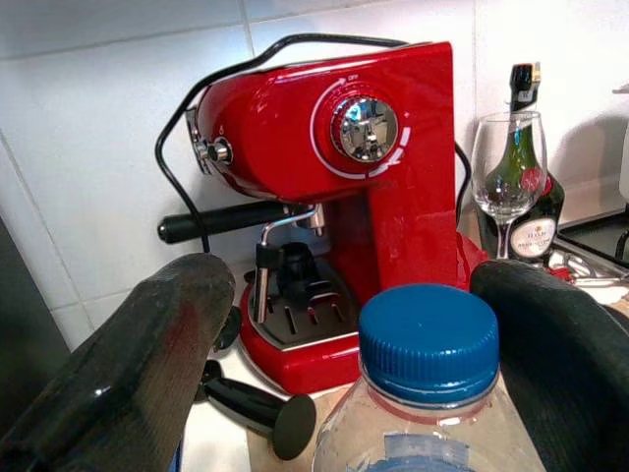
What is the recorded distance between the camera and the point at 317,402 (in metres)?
0.366

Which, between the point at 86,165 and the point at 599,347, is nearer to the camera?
the point at 599,347

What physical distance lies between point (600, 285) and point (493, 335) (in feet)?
1.527

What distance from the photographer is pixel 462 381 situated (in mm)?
77

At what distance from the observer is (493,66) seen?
53.0 cm

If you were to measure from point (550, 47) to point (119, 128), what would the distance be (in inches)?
22.31

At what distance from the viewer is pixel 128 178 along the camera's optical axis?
481mm

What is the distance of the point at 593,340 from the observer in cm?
6.3

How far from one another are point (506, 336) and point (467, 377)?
13 millimetres

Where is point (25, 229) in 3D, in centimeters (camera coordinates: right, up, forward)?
(-35.2, 1.1, 47.4)

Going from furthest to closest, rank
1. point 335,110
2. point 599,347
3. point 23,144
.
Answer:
point 23,144 → point 335,110 → point 599,347

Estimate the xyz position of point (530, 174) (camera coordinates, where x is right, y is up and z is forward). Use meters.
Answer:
(0.240, 0.073, 0.451)

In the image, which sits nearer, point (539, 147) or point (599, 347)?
point (599, 347)

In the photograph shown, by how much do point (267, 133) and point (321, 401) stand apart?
243 millimetres

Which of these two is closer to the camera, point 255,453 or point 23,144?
point 255,453

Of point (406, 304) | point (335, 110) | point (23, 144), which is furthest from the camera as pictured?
point (23, 144)

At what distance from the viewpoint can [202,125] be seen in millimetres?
329

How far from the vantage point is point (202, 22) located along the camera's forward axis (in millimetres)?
440

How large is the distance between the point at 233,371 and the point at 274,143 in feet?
0.833

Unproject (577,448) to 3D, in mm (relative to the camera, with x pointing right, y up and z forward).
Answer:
(42, -34, 65)

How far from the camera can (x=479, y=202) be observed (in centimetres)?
46.7

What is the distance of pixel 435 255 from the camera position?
0.363 metres

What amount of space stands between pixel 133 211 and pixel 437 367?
49.5 centimetres
